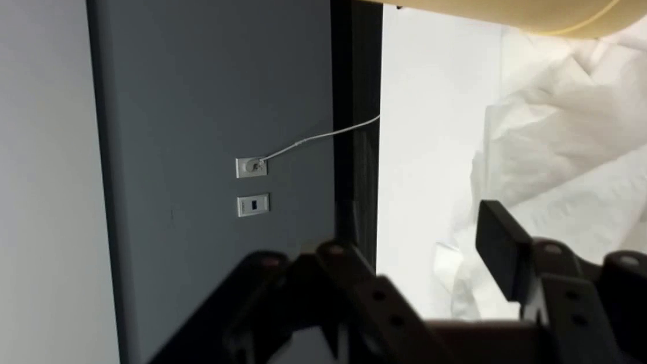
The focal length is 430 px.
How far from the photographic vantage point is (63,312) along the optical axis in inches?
48.60

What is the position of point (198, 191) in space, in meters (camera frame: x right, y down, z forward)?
(-0.397, 0.030, 1.375)

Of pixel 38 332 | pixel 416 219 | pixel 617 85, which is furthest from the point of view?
pixel 38 332

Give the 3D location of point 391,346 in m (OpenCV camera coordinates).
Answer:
(0.012, 0.030, 0.078)

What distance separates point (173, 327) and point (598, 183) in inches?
54.16

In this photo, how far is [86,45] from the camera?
119.4cm

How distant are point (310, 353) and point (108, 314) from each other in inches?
29.35

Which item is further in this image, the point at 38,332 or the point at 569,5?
the point at 38,332

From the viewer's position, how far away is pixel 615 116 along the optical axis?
259 millimetres

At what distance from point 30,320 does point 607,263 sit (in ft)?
4.729

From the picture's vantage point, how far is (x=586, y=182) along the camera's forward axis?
0.268 m

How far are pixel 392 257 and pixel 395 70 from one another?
19.7 cm

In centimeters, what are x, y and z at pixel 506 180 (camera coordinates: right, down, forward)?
(13.2, -0.1, 30.4)

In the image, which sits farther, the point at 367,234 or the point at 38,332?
the point at 367,234

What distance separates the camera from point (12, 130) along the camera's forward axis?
3.720 feet

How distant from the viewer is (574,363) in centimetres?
7.2

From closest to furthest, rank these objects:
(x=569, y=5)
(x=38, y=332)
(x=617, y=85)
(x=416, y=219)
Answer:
(x=569, y=5) < (x=617, y=85) < (x=416, y=219) < (x=38, y=332)

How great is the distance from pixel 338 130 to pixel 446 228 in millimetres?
1236

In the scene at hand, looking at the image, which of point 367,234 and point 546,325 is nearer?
point 546,325

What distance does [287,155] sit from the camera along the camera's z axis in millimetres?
1511

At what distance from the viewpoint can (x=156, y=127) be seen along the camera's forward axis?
129.7 centimetres

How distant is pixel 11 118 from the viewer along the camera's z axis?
3.707 feet

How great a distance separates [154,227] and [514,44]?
1.232 metres
